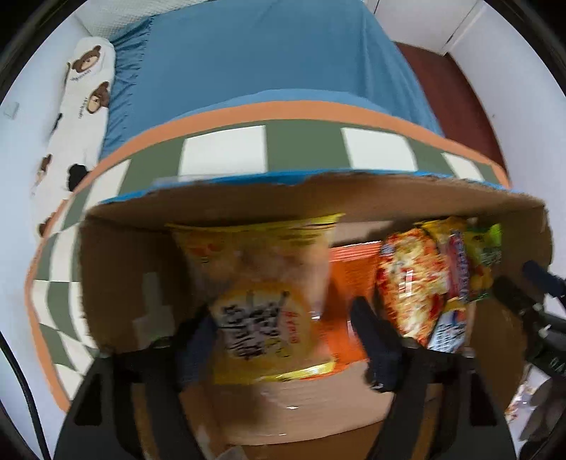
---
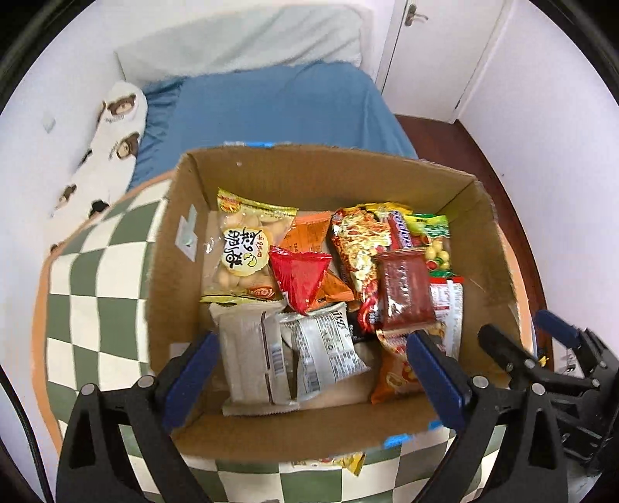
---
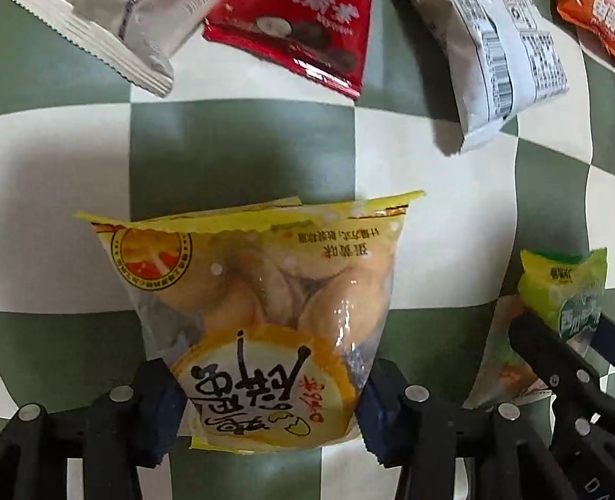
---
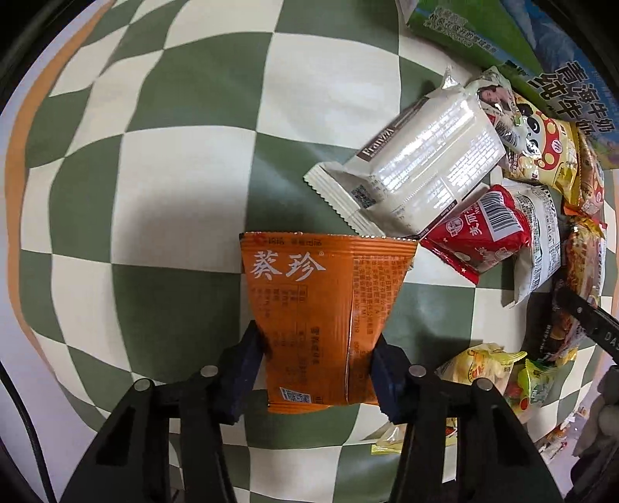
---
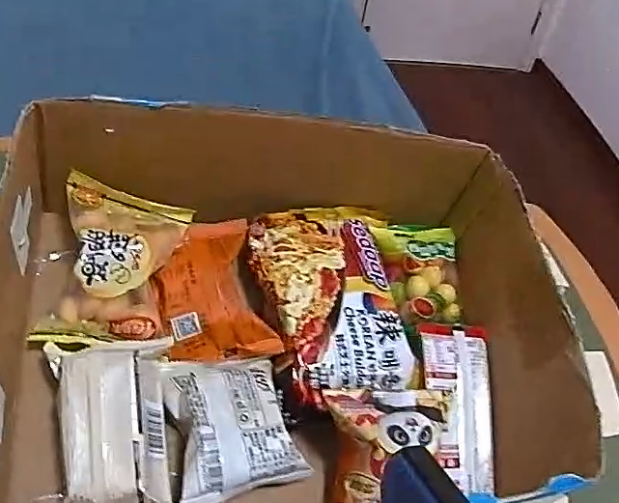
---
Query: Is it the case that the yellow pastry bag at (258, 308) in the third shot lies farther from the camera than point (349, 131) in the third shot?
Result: no
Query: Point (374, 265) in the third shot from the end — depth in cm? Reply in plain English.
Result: 7.7 centimeters from the camera.
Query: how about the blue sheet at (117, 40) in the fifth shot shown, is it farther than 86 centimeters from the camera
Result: yes
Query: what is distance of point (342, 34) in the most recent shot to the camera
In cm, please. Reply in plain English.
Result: Roughly 133.6 centimeters.
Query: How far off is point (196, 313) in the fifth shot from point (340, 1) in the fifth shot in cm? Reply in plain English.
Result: My estimate is 129.8 centimeters.
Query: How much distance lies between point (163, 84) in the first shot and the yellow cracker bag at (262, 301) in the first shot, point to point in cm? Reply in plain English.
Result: 75.0 centimeters or so.
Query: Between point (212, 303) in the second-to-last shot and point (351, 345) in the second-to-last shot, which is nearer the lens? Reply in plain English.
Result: point (351, 345) in the second-to-last shot
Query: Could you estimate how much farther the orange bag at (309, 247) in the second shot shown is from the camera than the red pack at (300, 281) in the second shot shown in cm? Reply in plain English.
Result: Depth difference is 3.2 centimeters.
